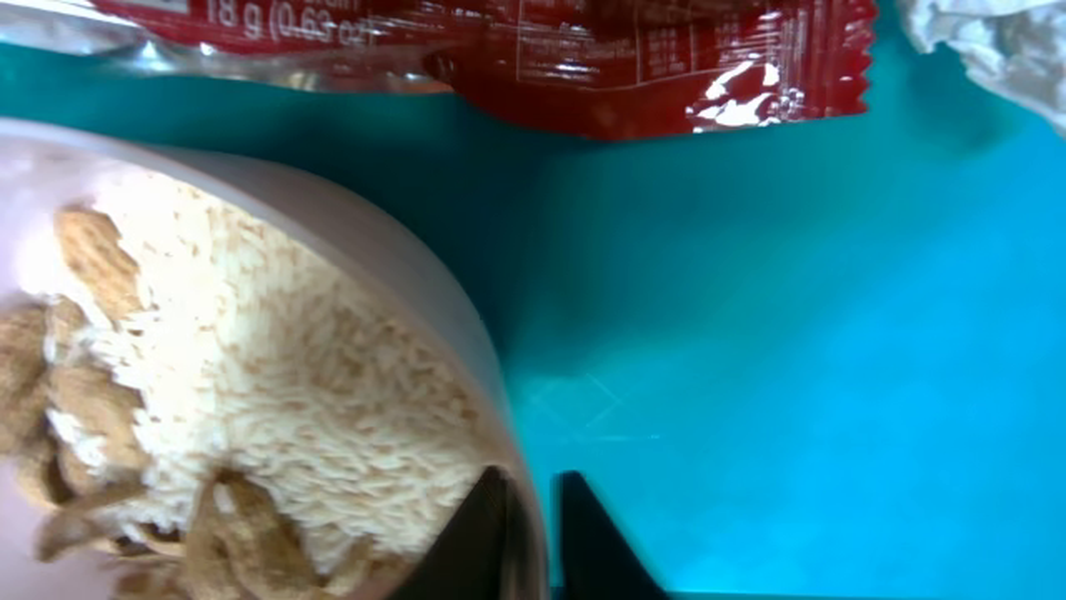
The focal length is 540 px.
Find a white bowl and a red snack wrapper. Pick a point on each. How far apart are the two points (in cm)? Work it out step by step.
White bowl: pixel (54, 157), depth ≈ 9.3 cm
Red snack wrapper: pixel (605, 69), depth ≈ 8.2 cm
Offset in the image plane ≈ 9.5 cm
Depth offset = 9.3 − 8.2 = 1.1 cm
Distance = √(offset in the image plane² + depth offset²) = √(9.5² + 1.1²) = 9.6 cm
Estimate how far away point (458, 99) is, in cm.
9.4
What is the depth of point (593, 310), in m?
0.108
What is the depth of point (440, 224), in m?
0.103
